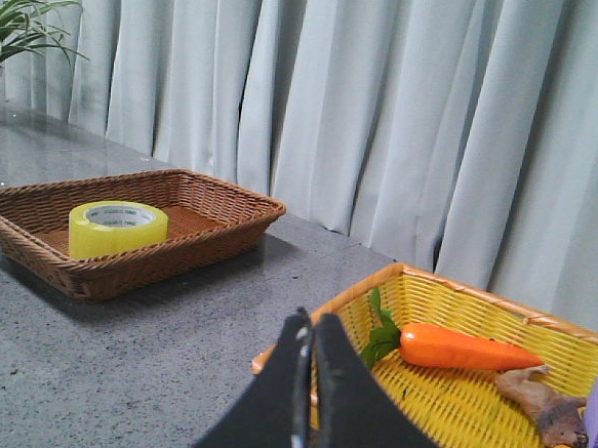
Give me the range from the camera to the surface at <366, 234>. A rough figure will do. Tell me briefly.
Its depth is about 0.82 meters.

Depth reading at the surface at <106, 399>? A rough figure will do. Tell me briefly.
I'd say 0.41 meters.

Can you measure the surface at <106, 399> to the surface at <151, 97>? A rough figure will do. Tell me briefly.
Straight line: 0.84 meters.

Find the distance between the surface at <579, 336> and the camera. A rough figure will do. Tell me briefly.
It's roughly 0.48 meters from the lens.

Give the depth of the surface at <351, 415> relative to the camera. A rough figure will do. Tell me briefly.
About 0.07 meters from the camera.

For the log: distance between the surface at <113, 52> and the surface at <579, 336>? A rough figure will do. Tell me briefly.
Approximately 1.10 meters.

